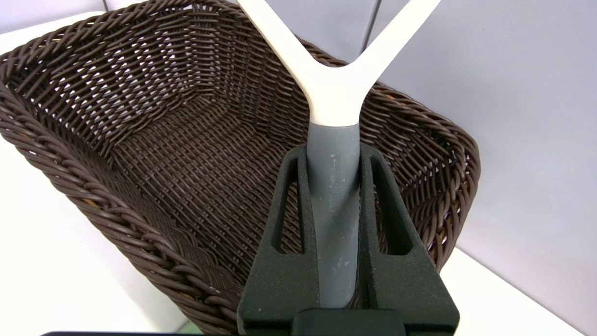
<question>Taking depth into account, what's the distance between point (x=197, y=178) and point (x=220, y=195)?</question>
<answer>2.7 centimeters</answer>
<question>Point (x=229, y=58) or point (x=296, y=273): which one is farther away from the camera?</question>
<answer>Point (x=229, y=58)</answer>
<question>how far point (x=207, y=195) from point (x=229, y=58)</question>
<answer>13.7 centimeters</answer>
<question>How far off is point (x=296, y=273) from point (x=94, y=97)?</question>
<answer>26.5 centimeters</answer>
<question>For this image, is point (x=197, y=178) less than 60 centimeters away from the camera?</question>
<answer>Yes</answer>
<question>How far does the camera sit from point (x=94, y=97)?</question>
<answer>26.0 centimeters</answer>
